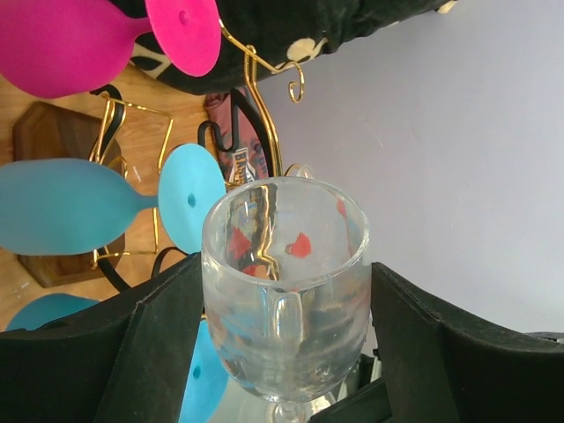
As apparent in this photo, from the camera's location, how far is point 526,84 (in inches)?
25.86

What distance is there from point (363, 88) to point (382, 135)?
115 mm

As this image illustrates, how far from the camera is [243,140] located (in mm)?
813

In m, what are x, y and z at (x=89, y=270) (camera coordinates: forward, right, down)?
(0.443, -0.257, 0.073)

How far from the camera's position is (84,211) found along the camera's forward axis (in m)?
0.249

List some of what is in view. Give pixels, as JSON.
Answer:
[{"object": "bowl", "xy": [285, 283]}]

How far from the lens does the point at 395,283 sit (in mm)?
104

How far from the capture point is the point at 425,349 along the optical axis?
0.074m

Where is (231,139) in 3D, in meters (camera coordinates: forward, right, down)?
(0.763, -0.124, -0.166)

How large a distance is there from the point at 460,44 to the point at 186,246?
713 millimetres

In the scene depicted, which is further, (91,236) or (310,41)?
(310,41)

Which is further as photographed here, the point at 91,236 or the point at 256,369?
the point at 91,236

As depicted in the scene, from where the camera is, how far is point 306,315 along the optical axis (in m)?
0.114

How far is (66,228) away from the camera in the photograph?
0.250 meters

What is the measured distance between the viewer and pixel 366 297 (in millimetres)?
126

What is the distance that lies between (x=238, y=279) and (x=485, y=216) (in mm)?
804

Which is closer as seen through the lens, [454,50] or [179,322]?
[179,322]

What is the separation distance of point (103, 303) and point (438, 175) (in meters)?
0.805
